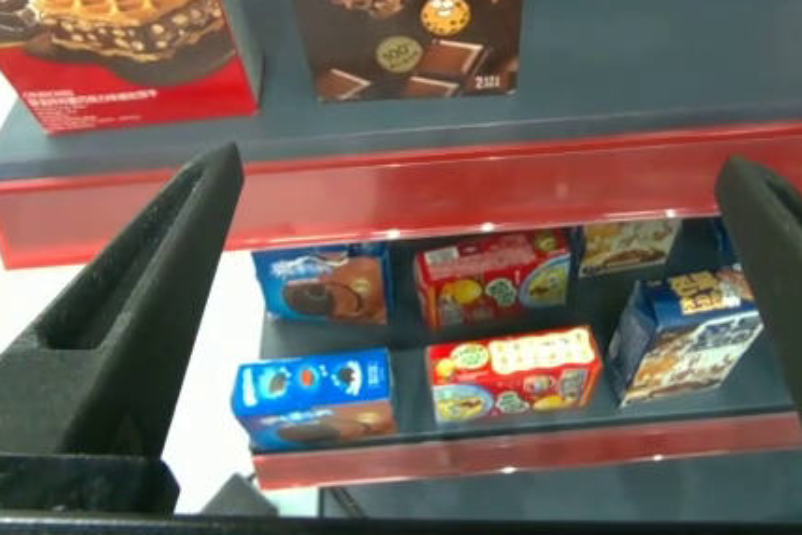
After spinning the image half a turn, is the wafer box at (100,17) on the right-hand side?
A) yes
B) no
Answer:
A
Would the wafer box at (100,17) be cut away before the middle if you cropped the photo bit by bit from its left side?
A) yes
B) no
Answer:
A
